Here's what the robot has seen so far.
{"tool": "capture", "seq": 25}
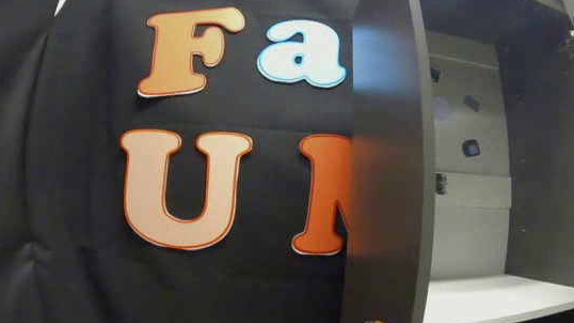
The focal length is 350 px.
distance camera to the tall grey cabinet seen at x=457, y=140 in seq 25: 64.1 centimeters
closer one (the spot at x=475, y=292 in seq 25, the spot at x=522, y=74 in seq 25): the spot at x=475, y=292 in seq 25
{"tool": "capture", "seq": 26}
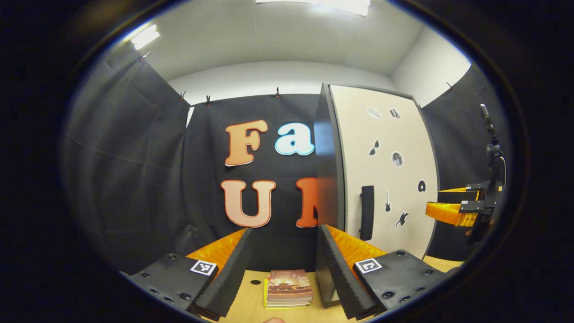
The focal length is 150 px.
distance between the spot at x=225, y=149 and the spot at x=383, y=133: 81.7 centimeters
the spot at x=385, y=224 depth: 26.4 centimeters
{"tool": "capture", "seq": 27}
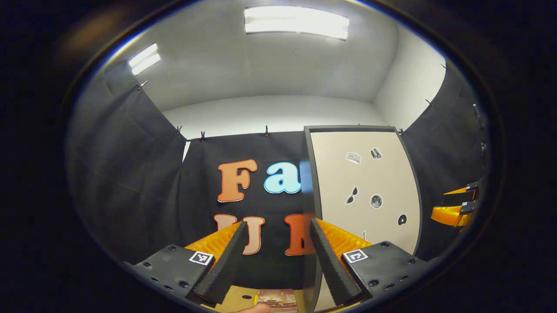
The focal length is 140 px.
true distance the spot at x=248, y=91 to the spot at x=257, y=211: 231.8 centimeters
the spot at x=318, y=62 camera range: 149.0 centimeters
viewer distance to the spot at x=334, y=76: 166.3 centimeters
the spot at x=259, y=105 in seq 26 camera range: 94.7 centimeters
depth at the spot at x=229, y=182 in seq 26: 78.6 centimeters
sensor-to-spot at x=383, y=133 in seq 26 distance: 32.6 centimeters
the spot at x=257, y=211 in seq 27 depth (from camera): 71.6 centimeters
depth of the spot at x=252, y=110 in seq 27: 208.1 centimeters
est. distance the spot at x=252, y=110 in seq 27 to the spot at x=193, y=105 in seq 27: 128.0 centimeters
